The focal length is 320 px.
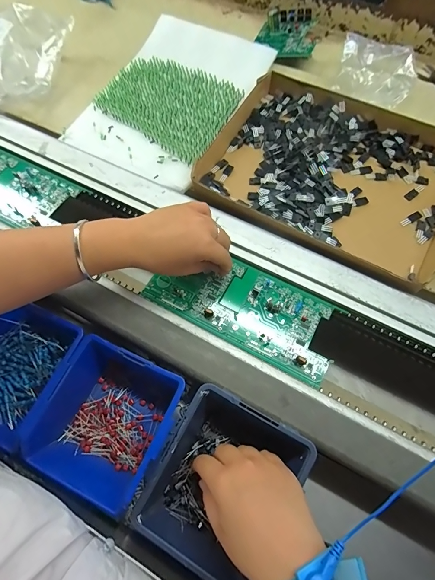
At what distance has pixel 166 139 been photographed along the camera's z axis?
456 mm

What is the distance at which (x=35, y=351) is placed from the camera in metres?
0.36

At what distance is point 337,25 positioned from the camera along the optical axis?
1.746 ft

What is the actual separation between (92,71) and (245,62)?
261 millimetres

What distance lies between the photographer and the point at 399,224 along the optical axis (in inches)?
15.81

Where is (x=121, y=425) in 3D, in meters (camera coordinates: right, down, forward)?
(-0.105, 0.148, 0.344)

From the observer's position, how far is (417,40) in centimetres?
49.6

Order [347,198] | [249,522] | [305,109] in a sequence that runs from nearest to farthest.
[249,522], [347,198], [305,109]

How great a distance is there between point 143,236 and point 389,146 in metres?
0.36

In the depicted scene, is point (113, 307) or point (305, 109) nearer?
point (113, 307)

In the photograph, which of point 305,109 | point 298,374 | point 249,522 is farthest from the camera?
point 305,109

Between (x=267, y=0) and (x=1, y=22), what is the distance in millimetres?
435

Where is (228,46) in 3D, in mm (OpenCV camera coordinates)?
(17, -401, 520)

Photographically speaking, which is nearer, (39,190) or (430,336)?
(430,336)

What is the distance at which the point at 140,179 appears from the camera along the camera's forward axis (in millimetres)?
425

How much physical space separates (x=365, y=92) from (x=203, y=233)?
361 mm

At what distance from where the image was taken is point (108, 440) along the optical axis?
1.109 ft

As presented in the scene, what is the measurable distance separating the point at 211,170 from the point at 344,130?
194mm

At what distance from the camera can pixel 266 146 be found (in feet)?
1.48

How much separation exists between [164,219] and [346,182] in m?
0.27

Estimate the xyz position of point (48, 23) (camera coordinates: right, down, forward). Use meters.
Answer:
(-0.274, -0.432, 0.512)

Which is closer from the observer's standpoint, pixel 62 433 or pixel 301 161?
pixel 62 433

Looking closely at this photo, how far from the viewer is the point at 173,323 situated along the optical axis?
341 mm
